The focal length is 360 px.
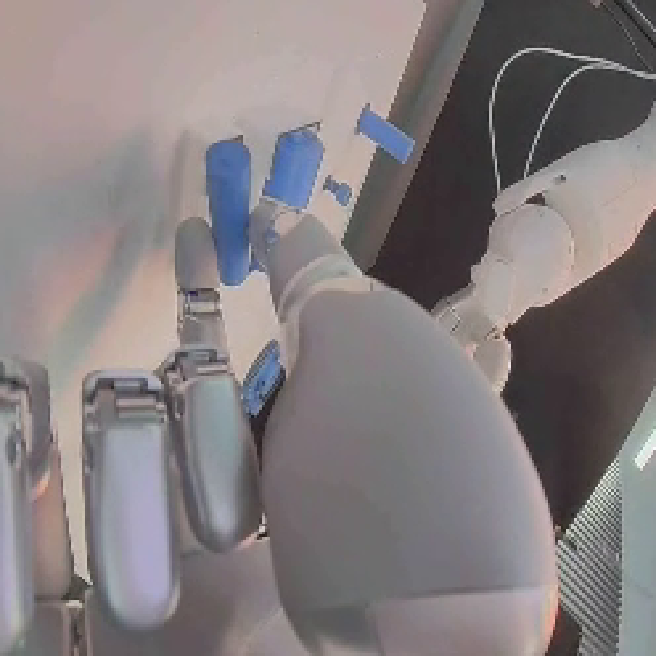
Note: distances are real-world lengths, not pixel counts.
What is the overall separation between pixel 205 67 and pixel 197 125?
0.74 inches

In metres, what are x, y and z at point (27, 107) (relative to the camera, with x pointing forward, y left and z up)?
(0.062, 0.072, 0.045)

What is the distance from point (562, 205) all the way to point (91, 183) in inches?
16.80

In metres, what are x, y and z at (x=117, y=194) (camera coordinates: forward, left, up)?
(0.104, 0.070, 0.037)

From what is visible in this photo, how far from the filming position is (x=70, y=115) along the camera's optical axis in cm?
7.4

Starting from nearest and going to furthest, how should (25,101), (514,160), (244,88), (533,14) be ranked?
(25,101) < (244,88) < (533,14) < (514,160)

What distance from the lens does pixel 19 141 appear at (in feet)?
0.21

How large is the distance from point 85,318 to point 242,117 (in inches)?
3.75

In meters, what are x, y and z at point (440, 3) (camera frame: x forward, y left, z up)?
(0.319, -0.130, 0.273)

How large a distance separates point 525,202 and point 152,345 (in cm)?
39.1

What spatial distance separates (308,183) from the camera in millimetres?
169

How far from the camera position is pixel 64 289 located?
10.1 cm

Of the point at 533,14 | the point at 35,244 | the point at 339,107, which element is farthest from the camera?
the point at 533,14

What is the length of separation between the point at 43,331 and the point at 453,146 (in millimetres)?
768

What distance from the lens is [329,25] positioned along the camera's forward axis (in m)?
0.17

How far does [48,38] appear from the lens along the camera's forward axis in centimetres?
5.8

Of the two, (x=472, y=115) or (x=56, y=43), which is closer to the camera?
(x=56, y=43)

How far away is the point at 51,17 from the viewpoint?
5.6cm

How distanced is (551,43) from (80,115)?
30.79 inches

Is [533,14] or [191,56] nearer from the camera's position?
[191,56]

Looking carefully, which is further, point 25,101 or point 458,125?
point 458,125

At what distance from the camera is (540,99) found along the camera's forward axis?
59.4 cm

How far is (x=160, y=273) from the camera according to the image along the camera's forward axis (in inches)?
5.82
